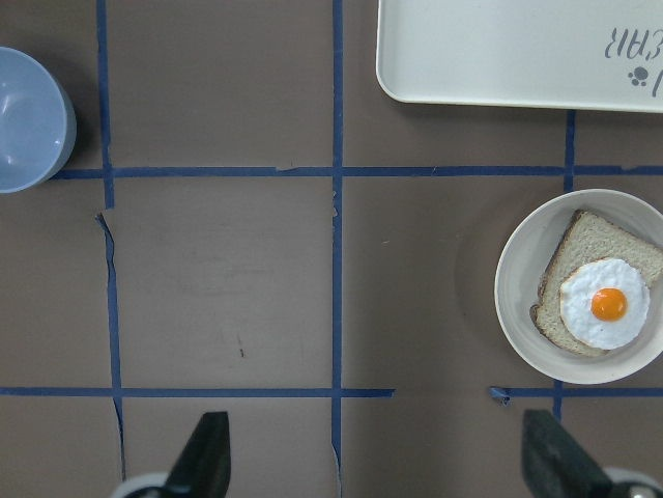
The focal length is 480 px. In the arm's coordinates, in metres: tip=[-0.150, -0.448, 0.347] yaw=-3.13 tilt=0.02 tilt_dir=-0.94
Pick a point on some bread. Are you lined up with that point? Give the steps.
Bread: pixel (591, 239)
Spot straight below the gripper: (350, 274)
Offset right in the image ≈ 0.244 m
Offset up in the image ≈ 0.037 m
Image right, in the arm's axes = (cos(yaw), sin(yaw)) = (cos(-3.13), sin(-3.13)) = (-1.000, -0.012)
Image up, in the arm's axes = (-sin(yaw), cos(yaw)) = (0.012, -1.000)
Move = offset right * image right + offset up * image up = 0.244 * (-1.000, -0.012) + 0.037 * (0.012, -1.000) = (-0.244, -0.040) m
Goal = tip + move = (-0.150, -0.448) + (-0.244, -0.040) = (-0.394, -0.488) m
Length of the move = sqrt((-0.244)^2 + (-0.040)^2) = 0.247 m
Lined up (within 0.02 m)? 0.247 >= 0.02, so no
